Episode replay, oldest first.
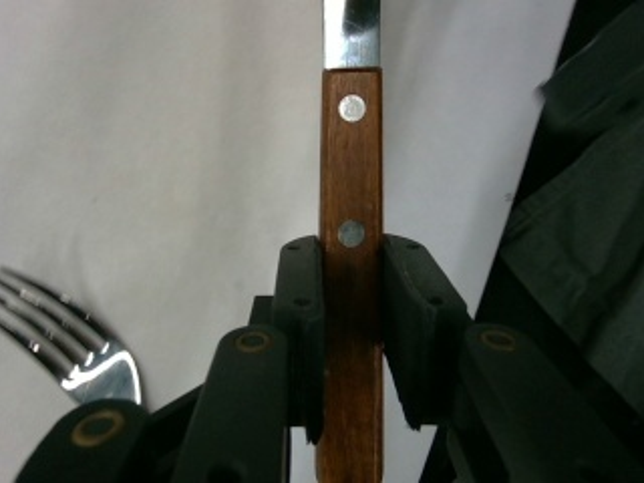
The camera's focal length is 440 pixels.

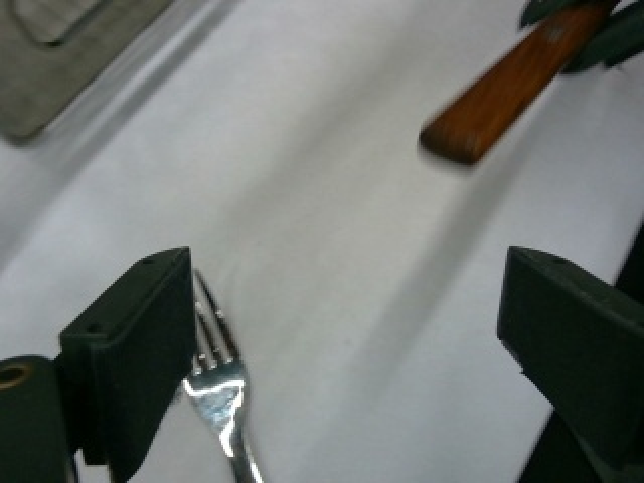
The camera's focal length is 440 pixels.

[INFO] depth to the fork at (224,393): 17.3 centimeters
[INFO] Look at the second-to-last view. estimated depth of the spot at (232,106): 15.4 centimeters
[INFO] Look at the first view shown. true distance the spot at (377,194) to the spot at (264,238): 7.7 centimeters
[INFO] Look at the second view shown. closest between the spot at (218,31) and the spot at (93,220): The spot at (93,220)
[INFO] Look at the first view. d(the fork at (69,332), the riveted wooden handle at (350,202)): 11.7 centimeters
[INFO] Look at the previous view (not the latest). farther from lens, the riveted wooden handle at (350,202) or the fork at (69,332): The fork
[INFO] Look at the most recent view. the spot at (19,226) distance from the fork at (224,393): 11.1 centimeters
